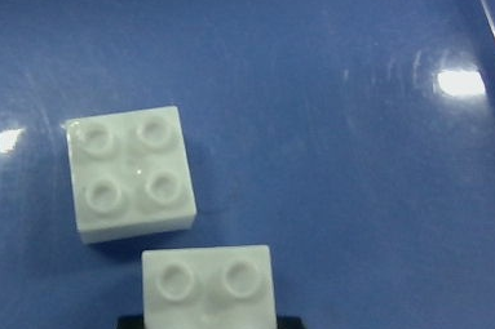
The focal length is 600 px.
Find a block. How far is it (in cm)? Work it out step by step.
Position in the image: (210, 319)
Opposite edges: (144, 319), (274, 313)
Apparent size = √((274 − 144)² + (319 − 313)²) = 130 px
Actual size ≈ 3.1 cm
Depth = focal length × actual size / apparent size = 600 × 3.1 / 130 = 14.3 cm
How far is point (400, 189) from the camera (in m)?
0.18
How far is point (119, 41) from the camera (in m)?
0.20
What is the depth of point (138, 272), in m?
0.17
